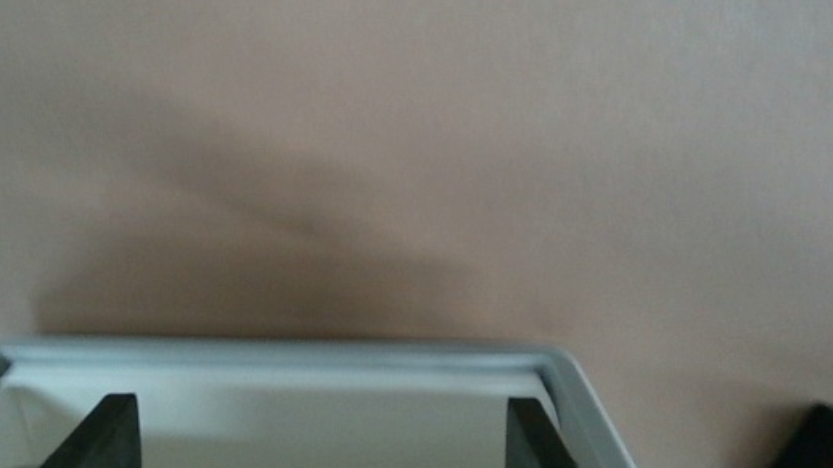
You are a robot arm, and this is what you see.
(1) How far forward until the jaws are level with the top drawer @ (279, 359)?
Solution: 12.4 cm
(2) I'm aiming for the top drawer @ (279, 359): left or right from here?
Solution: left
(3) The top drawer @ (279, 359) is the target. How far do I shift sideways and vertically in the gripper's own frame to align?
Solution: left: 2.9 cm; down: 2.5 cm
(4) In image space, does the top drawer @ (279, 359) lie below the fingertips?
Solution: no
